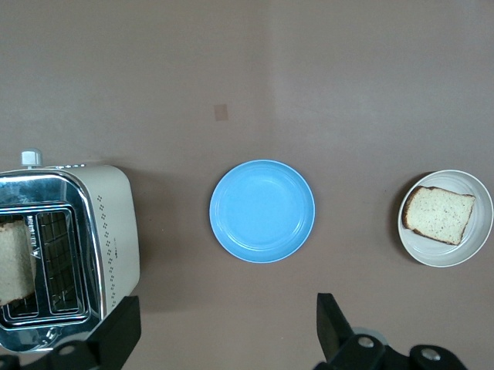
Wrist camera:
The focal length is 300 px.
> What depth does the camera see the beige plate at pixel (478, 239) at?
598 millimetres
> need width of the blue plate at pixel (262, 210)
201 millimetres
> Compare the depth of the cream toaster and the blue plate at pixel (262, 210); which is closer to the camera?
the cream toaster
